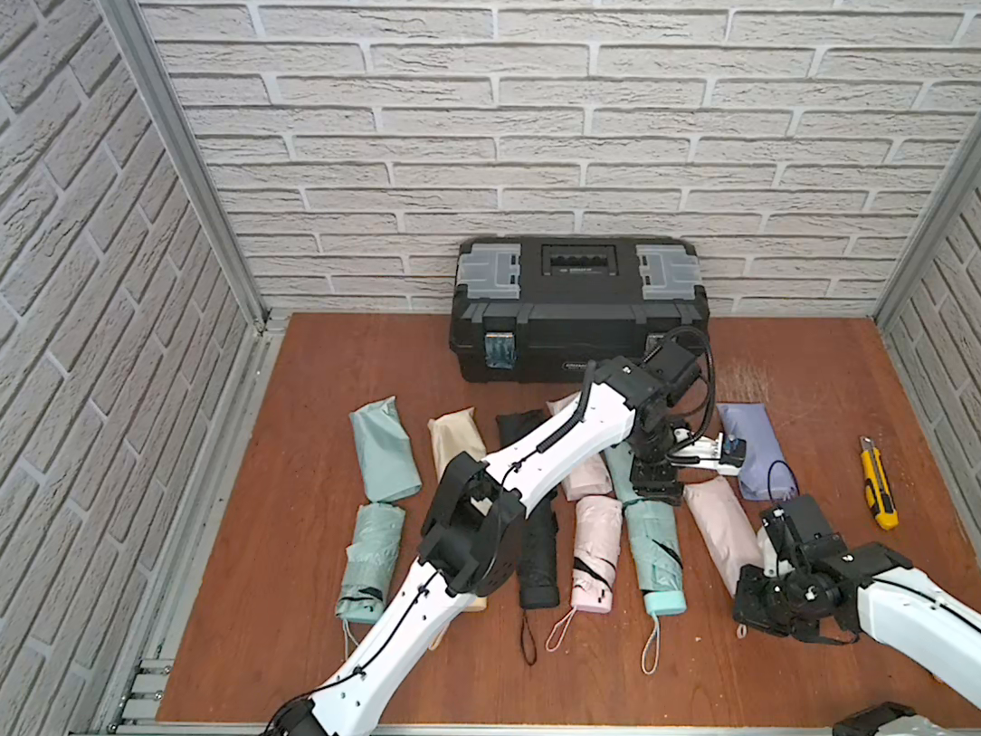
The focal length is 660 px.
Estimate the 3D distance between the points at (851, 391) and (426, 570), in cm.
82.0
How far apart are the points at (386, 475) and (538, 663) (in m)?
0.357
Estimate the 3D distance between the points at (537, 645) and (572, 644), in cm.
4.6
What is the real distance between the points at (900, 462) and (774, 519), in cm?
44.2
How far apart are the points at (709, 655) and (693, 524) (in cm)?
18.1
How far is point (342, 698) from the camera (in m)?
0.654
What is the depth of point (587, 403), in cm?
70.1
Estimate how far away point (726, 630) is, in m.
0.871
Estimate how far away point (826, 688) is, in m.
0.829
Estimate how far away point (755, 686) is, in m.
0.829
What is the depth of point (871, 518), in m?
0.971
